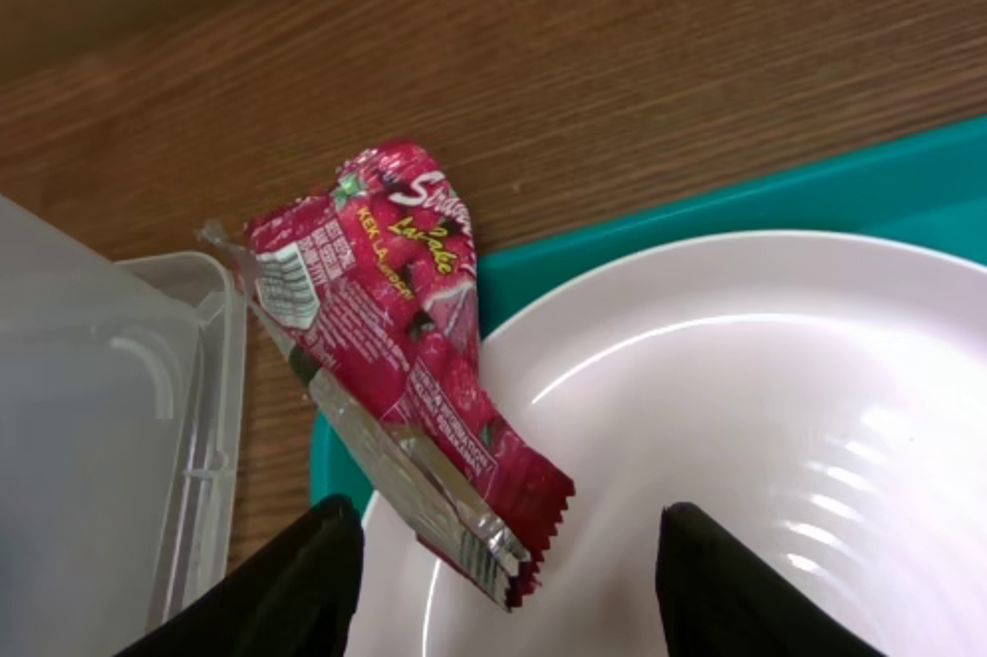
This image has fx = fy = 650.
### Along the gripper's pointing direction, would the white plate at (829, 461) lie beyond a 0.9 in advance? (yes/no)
yes

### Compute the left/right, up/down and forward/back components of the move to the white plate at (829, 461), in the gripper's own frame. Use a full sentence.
The TCP reaches the white plate at (829, 461) after a tool-frame translation of 2.8 in right, 0.9 in down and 1.7 in forward.

